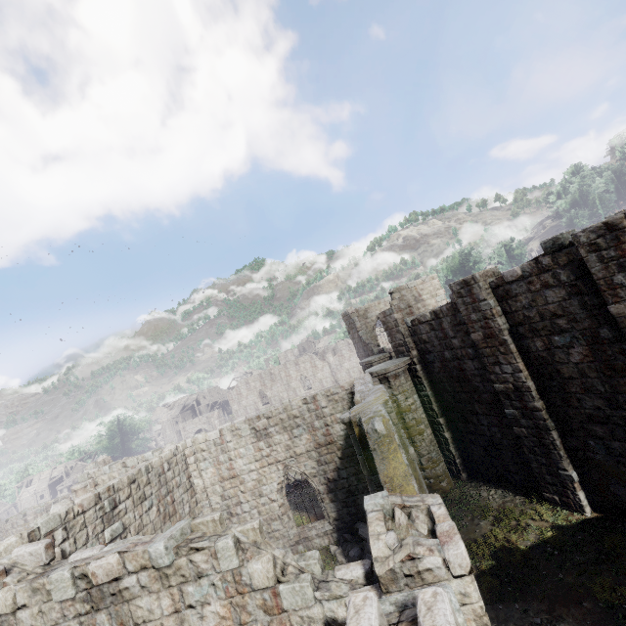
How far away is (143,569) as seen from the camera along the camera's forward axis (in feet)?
17.9

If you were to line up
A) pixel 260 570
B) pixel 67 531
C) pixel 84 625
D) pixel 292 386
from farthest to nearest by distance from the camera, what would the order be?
pixel 292 386 → pixel 67 531 → pixel 84 625 → pixel 260 570

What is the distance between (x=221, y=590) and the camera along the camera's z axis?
5.23 metres

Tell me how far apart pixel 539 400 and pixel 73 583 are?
12819mm

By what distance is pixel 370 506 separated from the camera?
5520 mm

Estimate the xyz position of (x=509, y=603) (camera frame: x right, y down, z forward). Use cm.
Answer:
(528, 781, 843)

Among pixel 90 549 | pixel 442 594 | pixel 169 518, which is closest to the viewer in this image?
pixel 442 594

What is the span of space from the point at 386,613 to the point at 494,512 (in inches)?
474

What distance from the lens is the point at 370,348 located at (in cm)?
2414

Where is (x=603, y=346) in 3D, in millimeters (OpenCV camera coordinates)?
(8026, 931, 8633)

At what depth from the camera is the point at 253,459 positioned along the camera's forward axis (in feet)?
48.9

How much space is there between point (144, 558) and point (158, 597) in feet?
2.23

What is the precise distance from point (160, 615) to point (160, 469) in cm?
899

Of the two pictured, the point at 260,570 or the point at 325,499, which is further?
the point at 325,499

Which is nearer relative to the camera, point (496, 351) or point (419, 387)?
point (496, 351)

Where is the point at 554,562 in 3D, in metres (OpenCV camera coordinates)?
(6.89, 7.14, 8.95)

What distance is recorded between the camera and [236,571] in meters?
5.23

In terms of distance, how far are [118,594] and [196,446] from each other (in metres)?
10.4

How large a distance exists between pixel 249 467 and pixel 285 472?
1.70m

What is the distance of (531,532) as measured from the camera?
33.5ft

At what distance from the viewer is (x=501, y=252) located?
63.0 metres

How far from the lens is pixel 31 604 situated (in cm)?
570

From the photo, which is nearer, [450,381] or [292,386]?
[450,381]
